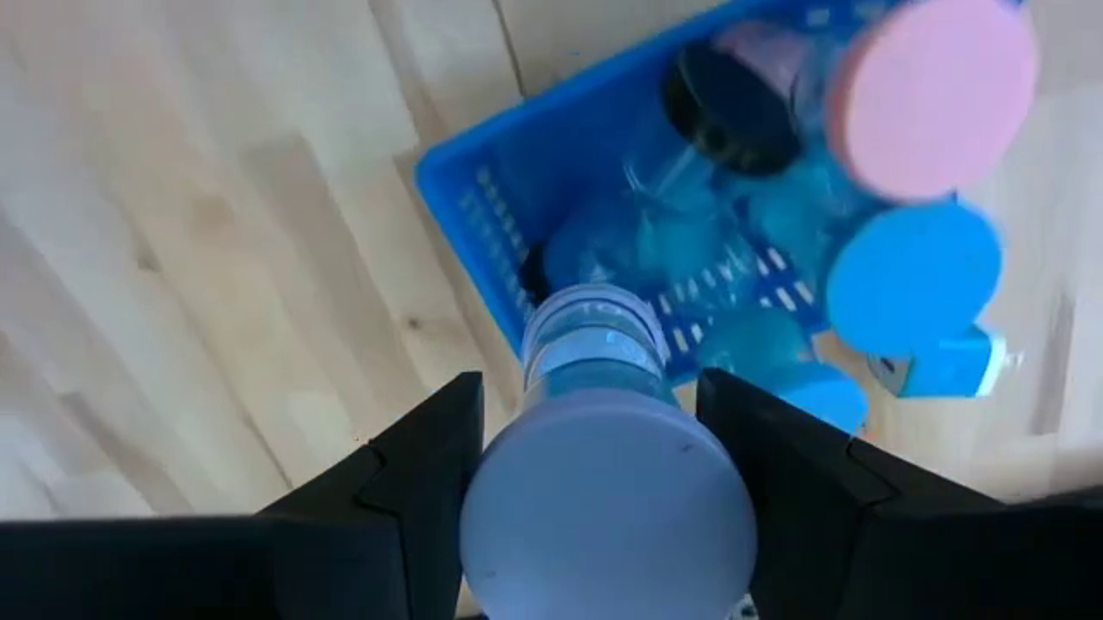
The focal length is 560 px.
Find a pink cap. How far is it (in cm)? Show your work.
Location: (933, 95)
Endpoints: (828, 100), (1031, 100)
Size in pixels = 1031 − 828 = 203 px
Physical size ≈ 4.3 cm
Depth = focal length × physical size / size in pixels = 560 × 4.3 / 203 = 11.9 cm
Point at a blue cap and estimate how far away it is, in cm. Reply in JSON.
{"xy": [912, 274], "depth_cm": 14.5}
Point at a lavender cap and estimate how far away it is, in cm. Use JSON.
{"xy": [607, 500], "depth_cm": 7.6}
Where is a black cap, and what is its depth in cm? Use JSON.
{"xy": [733, 112], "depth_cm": 14.7}
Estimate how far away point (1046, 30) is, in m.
0.207
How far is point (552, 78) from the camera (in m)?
0.214
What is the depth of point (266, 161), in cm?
22.7
